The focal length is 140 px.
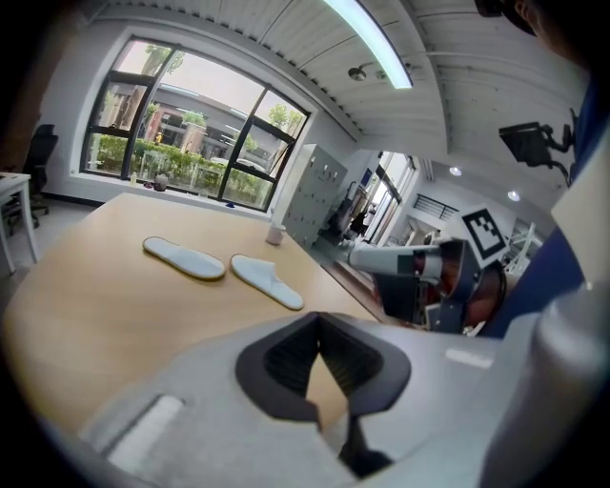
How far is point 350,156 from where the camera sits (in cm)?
282.0

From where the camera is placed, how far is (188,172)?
66.82 inches

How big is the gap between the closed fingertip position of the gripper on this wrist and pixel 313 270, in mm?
521

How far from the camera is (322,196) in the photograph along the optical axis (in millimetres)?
2472

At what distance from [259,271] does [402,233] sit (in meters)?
7.47

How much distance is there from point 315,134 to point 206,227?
2530mm

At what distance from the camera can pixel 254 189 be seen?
2.47m

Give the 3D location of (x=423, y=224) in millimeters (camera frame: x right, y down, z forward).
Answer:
(5391, -788, 5720)

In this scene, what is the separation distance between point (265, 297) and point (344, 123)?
3143 millimetres

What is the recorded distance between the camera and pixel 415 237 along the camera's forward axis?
5.76 meters

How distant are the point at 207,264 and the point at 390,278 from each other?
41.3cm

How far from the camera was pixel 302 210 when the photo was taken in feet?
7.79

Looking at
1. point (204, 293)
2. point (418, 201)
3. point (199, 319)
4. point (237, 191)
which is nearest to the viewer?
point (199, 319)

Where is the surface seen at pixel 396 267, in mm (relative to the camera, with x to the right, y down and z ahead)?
(91, 27, 134)

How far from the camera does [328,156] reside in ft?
6.95

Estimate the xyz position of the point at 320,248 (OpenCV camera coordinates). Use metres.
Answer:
(0.254, 0.162, 3.221)

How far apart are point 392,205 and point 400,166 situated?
1.54m

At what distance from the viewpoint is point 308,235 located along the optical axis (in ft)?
9.00

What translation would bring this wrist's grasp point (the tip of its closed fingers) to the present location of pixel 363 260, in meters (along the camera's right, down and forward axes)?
(0.051, -0.032, 0.040)

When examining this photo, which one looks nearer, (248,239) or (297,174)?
(248,239)

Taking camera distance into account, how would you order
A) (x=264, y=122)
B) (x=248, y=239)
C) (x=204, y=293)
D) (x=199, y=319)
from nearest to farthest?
1. (x=199, y=319)
2. (x=204, y=293)
3. (x=248, y=239)
4. (x=264, y=122)

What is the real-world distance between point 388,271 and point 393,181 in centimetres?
577.9

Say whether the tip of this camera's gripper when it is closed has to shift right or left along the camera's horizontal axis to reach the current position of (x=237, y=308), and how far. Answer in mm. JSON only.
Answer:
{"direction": "left", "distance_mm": 167}

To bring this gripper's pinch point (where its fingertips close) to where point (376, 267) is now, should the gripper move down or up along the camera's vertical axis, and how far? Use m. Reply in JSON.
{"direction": "up", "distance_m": 0.025}

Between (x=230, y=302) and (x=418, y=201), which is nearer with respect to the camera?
(x=230, y=302)

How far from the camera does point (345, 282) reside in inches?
83.17

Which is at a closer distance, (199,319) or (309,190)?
(199,319)
